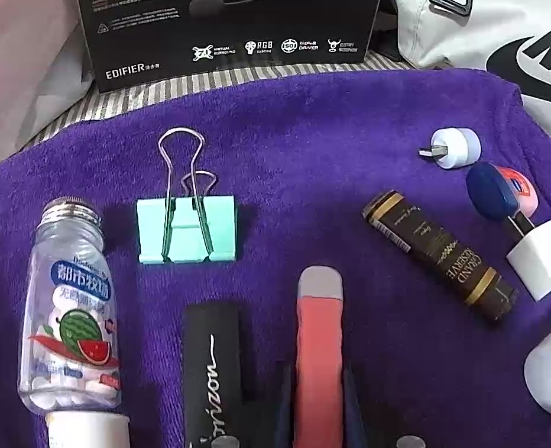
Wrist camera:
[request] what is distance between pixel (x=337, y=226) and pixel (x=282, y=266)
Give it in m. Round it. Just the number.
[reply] 0.03
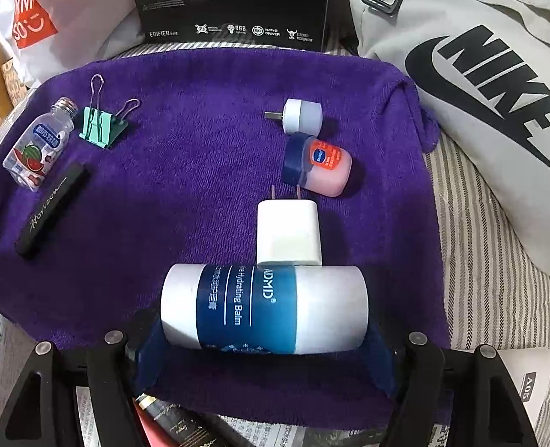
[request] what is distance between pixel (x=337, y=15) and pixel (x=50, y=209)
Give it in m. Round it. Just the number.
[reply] 0.30
